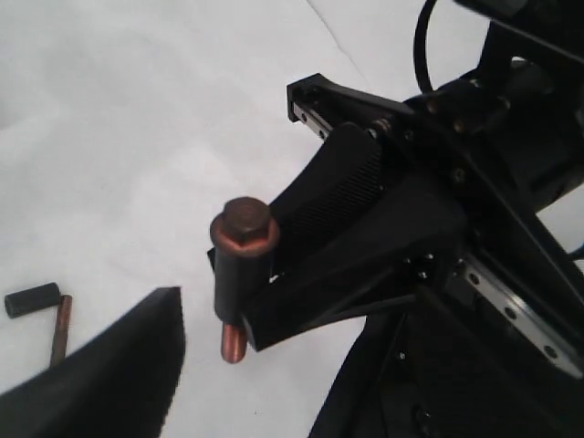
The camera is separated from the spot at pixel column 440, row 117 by 158 millimetres.
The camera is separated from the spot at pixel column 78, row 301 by 350 millimetres.
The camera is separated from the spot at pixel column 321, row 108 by 195 millimetres.
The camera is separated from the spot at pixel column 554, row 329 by 127 millimetres.
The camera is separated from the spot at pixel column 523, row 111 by 159 millimetres.
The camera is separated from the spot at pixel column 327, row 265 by 138 millimetres.
